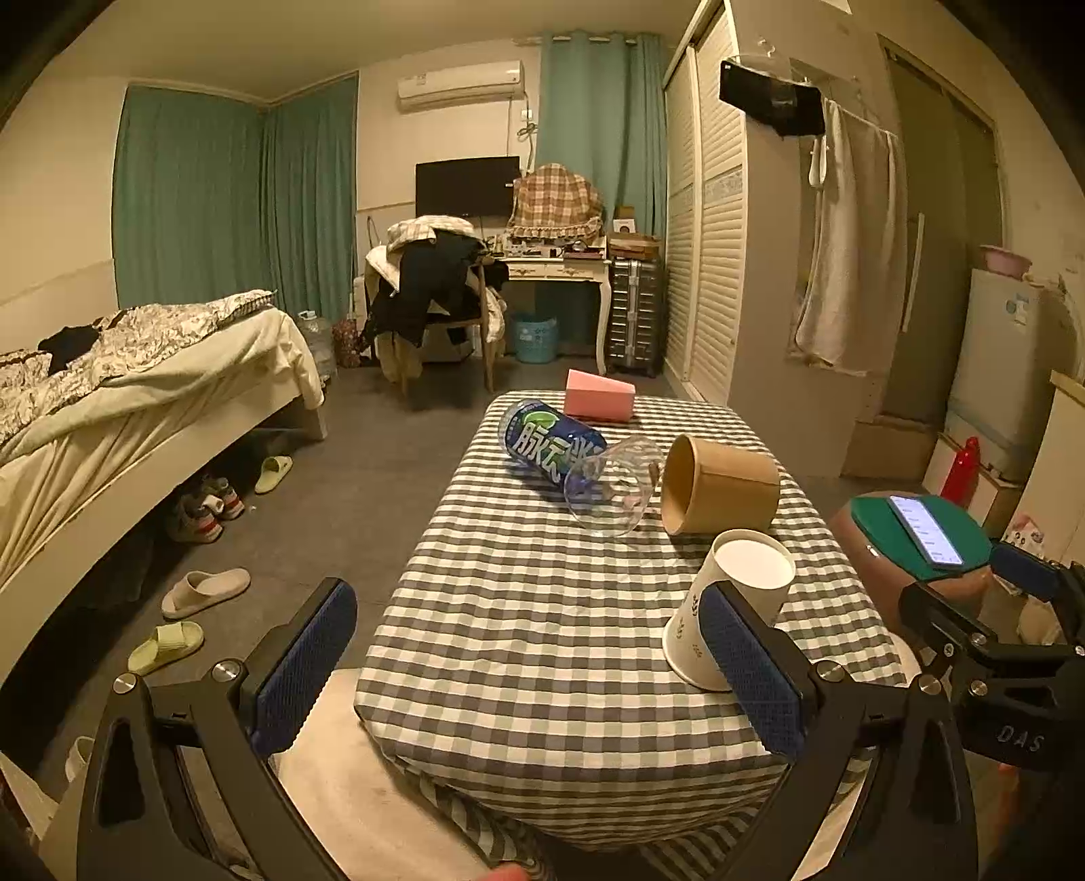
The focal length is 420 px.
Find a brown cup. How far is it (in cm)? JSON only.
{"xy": [721, 485], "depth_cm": 29.8}
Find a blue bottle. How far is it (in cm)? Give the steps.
Location: (546, 444)
Endpoints: (532, 469), (566, 415)
Apparent size = √((566 - 532)² + (469 - 415)²) = 64 px
Real size ≈ 6.2 cm
Depth = focal length · real size / apparent size = 420 · 6.2 / 64 = 40.7 cm
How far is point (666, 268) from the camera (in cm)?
235.6
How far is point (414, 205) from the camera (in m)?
2.429
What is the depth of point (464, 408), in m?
1.956
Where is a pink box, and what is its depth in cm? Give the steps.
Location: (599, 397)
Endpoints: (564, 393), (635, 401)
Apparent size = √((635 - 564)² + (401 - 393)²) = 71 px
Real size ≈ 9.6 cm
Depth = focal length · real size / apparent size = 420 · 9.6 / 71 = 56.8 cm
